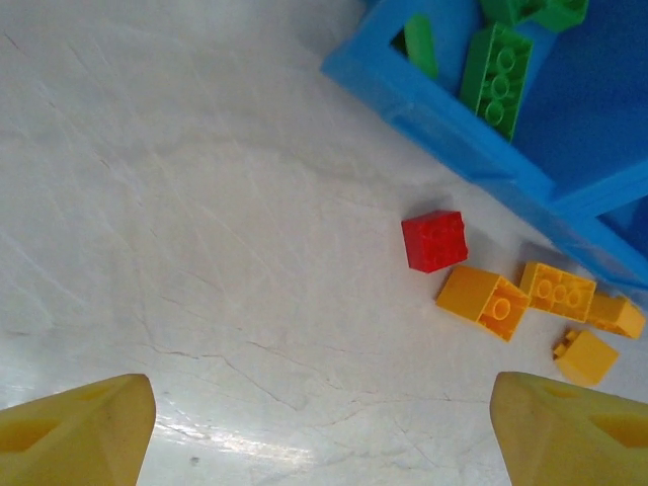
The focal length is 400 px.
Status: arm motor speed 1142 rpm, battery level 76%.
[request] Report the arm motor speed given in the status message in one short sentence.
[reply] The arm motor speed is 1142 rpm.
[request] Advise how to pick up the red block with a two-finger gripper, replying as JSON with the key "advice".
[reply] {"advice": "Close the fingers on two opposite flat sides with a light, firm grip, and avoid bumping the neighbouring block."}
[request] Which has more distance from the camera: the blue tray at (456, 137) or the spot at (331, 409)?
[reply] the spot at (331, 409)
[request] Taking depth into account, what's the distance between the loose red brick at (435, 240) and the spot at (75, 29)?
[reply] 21.1 centimetres
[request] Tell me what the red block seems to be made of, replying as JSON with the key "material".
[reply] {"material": "plastic"}
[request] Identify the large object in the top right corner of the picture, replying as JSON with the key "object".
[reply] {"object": "blue plastic bin"}
